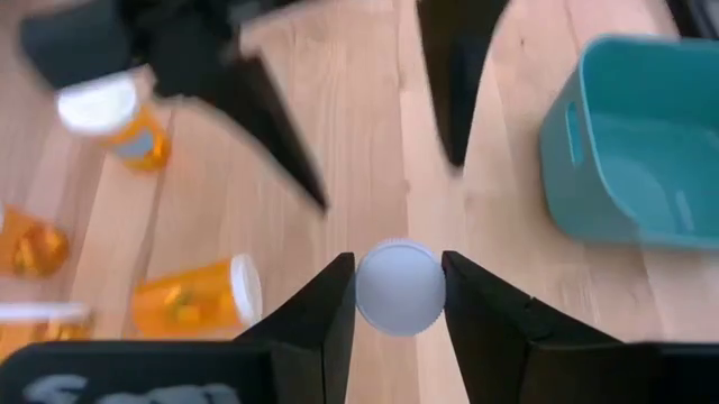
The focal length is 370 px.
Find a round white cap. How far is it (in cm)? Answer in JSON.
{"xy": [400, 275], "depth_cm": 10.1}
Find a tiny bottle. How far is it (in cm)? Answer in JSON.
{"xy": [34, 242], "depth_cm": 23.2}
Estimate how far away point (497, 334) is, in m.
0.069
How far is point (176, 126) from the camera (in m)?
0.293
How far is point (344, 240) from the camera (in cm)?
27.1
